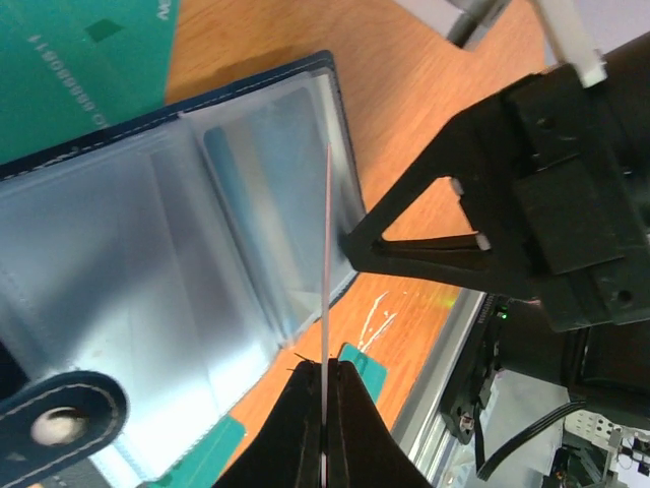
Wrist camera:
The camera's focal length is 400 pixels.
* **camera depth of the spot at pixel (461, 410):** 12.4 inches.
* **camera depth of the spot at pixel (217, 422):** 5.5 inches.
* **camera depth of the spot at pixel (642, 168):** 3.8 inches.
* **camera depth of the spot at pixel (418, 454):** 11.3 inches.
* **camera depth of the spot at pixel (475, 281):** 5.6 inches.
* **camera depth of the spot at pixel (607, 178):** 3.5 inches.
